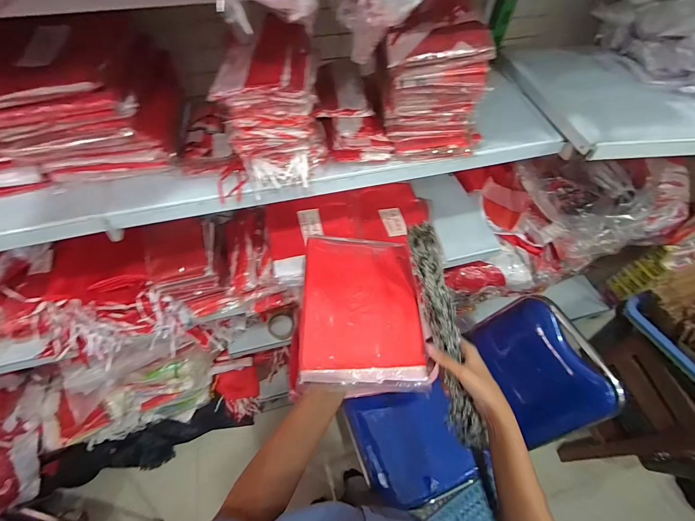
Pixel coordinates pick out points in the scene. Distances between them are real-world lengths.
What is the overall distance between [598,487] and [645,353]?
31.02 inches

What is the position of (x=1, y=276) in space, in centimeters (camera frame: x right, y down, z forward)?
(-78.7, 3.6, 72.6)

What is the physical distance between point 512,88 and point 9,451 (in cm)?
184.1

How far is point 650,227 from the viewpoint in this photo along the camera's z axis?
1.084 metres

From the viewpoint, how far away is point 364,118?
59.9cm

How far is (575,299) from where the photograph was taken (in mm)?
1572

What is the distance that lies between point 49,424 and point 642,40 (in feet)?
6.918

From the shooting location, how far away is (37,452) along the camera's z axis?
109.9 centimetres

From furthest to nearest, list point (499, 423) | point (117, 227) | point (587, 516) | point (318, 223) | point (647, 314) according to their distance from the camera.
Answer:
point (587, 516), point (647, 314), point (318, 223), point (117, 227), point (499, 423)

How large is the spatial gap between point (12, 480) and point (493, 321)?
5.435ft

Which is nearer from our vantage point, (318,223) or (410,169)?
(410,169)

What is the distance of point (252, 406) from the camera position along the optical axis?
1310 mm

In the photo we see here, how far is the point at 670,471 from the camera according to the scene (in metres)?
1.209

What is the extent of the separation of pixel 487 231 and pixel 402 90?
0.614 meters

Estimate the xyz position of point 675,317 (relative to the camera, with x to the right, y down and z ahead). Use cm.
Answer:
(82.1, 14.3, 80.0)

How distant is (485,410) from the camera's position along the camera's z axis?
438 mm

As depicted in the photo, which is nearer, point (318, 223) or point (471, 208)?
point (318, 223)

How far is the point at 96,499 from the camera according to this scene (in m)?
1.192

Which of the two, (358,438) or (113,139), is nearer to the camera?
(113,139)

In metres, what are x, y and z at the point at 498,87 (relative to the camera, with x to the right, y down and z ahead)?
(0.352, -0.403, 0.743)

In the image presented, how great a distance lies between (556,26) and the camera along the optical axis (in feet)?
2.900

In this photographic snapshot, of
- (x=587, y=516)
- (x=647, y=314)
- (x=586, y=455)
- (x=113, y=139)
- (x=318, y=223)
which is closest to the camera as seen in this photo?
(x=113, y=139)

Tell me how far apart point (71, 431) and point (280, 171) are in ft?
4.007
